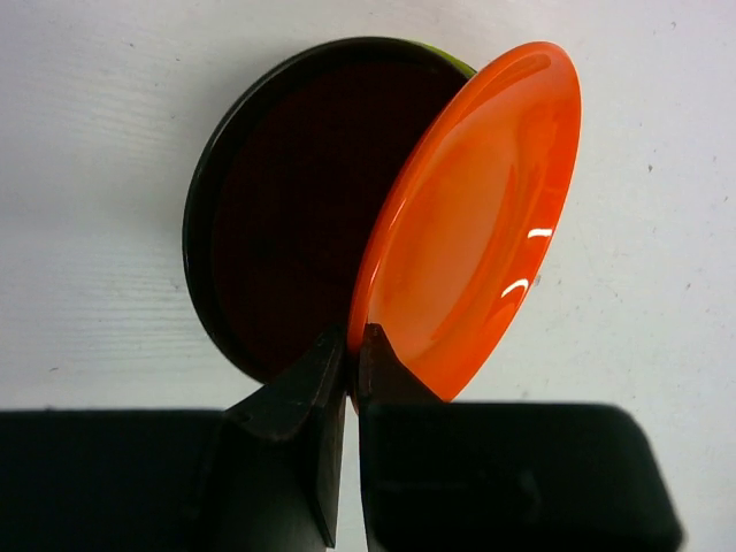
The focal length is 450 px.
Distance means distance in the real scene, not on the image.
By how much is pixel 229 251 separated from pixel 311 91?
6.8 centimetres

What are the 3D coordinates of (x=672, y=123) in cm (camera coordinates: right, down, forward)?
(17.7, -9.3, 26.1)

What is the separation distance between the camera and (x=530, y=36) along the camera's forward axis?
0.218 m

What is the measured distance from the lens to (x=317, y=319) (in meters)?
0.195

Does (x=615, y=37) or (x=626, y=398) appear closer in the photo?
(x=615, y=37)

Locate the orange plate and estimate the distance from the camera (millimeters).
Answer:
[472,230], 205 millimeters

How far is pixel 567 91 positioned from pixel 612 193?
4.04 inches

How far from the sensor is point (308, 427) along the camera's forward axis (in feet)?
0.243

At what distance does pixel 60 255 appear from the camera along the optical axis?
0.187 metres

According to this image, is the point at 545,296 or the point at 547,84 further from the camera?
the point at 545,296

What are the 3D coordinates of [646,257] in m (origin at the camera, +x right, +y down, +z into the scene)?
(0.180, -0.016, 0.291)

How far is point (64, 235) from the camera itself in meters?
0.185

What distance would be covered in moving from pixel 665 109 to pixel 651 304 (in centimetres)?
12.8

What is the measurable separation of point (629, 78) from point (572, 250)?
98 millimetres

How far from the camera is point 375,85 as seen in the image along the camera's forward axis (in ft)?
0.563

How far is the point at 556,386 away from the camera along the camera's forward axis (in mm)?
305

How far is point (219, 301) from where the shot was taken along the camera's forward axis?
0.177 m

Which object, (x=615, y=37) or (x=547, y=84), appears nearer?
(x=547, y=84)
